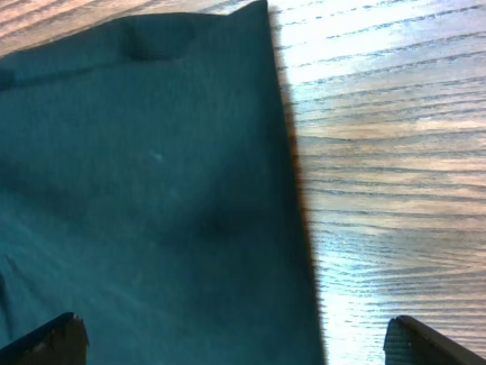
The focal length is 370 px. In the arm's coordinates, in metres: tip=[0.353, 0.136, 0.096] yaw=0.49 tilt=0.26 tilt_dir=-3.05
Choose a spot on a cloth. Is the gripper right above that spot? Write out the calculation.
Cloth: pixel (86, 179)
Where the gripper would land: (282, 207)
Gap right in the image ≈ -0.113 m
Gap up in the image ≈ 0.006 m
Image right, in the arm's axes = (cos(yaw), sin(yaw)) = (cos(0.49), sin(0.49)) = (0.882, 0.471)
Image up, in the arm's axes = (-sin(yaw), cos(yaw)) = (-0.471, 0.882)
Move = gap right × image right + gap up × image up = -0.113 × (0.882, 0.471) + 0.006 × (-0.471, 0.882) = (-0.102, -0.048) m
Goal = tip + move = (0.353, 0.136) + (-0.102, -0.048) = (0.251, 0.088) m
Length of the move = √((-0.102)² + (-0.048)²) = 0.113 m
Lined up (within 0.02 m)? 0.113 ≥ 0.02, so no
